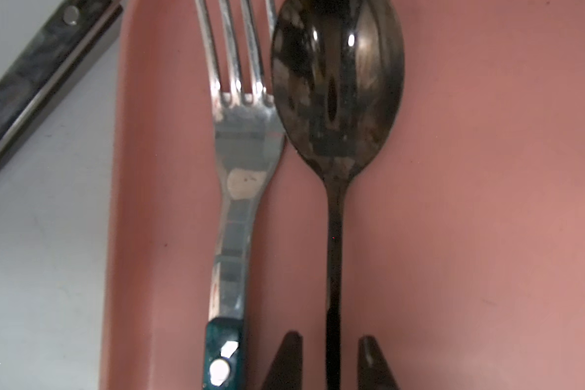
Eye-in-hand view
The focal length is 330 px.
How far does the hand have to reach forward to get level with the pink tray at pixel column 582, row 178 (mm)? 23mm
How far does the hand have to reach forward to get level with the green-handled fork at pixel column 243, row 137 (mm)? 34mm
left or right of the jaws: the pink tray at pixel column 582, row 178 Right
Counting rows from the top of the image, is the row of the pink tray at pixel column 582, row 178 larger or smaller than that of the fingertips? Smaller
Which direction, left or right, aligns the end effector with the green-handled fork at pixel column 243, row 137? Left
